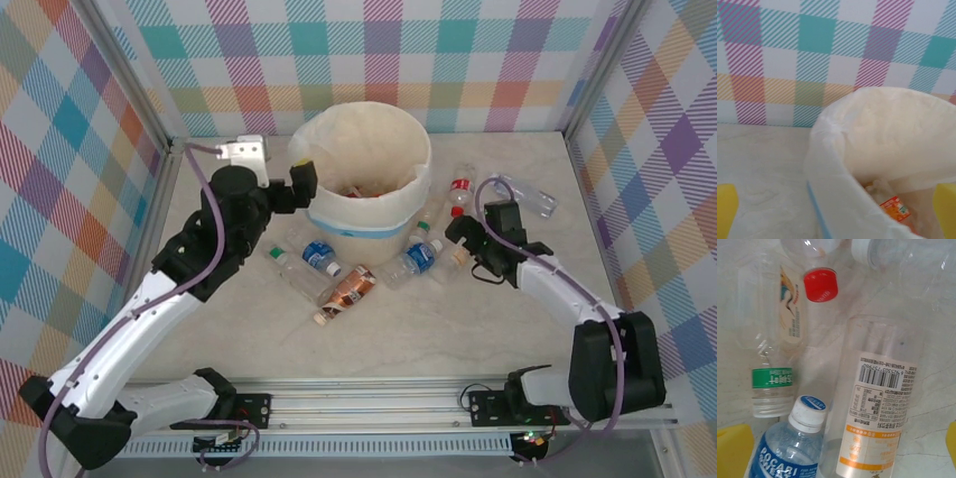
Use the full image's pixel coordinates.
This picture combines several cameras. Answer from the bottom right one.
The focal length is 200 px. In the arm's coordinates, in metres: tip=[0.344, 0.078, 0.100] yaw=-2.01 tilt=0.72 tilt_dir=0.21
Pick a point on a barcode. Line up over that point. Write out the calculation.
Barcode: at (881, 377)
Where the gripper would land: (873, 419)
Error right in the picture ≈ 0.006 m
Error up in the picture ≈ 0.026 m
Picture right, in the arm's axes = (cos(yaw), sin(yaw)) = (cos(-2.01), sin(-2.01)) = (-0.425, -0.905)
Picture up, in the arm's axes = (-sin(yaw), cos(yaw)) = (0.905, -0.425)
Move = error right * picture right + error up * picture up = 0.006 * (-0.425, -0.905) + 0.026 * (0.905, -0.425) = (0.021, -0.016) m
Target = tip + move = (0.344, 0.078) + (0.021, -0.016) = (0.365, 0.062) m
Length of the move = sqrt(0.021^2 + (-0.016)^2) = 0.026 m
Lined up already (within 0.02 m)? 0.026 >= 0.02, so no
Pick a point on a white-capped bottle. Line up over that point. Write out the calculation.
White-capped bottle: at (783, 458)
Where the gripper would land: (873, 419)
Error right in the picture ≈ -0.076 m
Error up in the picture ≈ -0.037 m
Picture right, in the arm's axes = (cos(yaw), sin(yaw)) = (cos(-2.01), sin(-2.01)) = (-0.425, -0.905)
Picture up, in the arm's axes = (-sin(yaw), cos(yaw)) = (0.905, -0.425)
Move = error right * picture right + error up * picture up = -0.076 * (-0.425, -0.905) + (-0.037) * (0.905, -0.425) = (-0.001, 0.085) m
Target = tip + move = (0.344, 0.078) + (-0.001, 0.085) = (0.343, 0.163) m
Length of the move = sqrt((-0.001)^2 + 0.085^2) = 0.085 m
Lined up already (within 0.02 m)? 0.085 >= 0.02, so no
